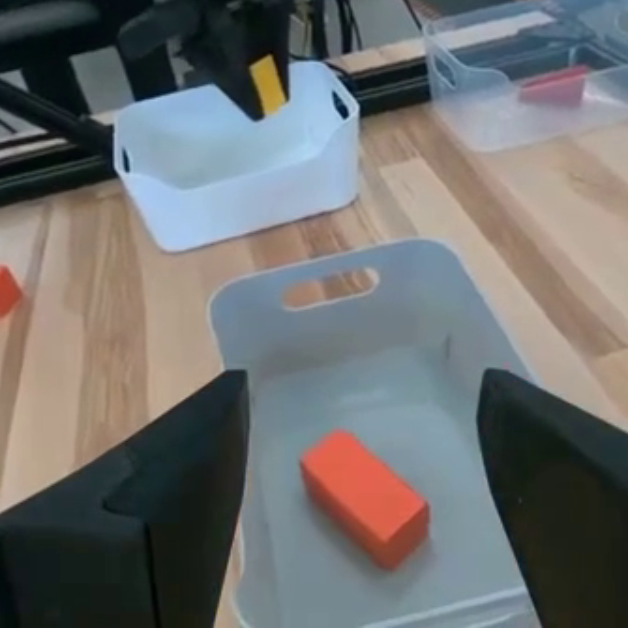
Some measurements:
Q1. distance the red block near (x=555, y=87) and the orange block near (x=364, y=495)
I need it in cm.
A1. Around 40.5 centimetres.

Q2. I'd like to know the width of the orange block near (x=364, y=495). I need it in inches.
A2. Approximately 1.3 inches.

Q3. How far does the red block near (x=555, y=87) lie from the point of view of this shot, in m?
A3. About 0.518 metres from the camera.

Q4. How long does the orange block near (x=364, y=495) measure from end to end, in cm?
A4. Probably 6.6 centimetres.

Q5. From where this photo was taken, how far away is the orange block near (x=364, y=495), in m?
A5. Roughly 0.280 metres from the viewpoint.

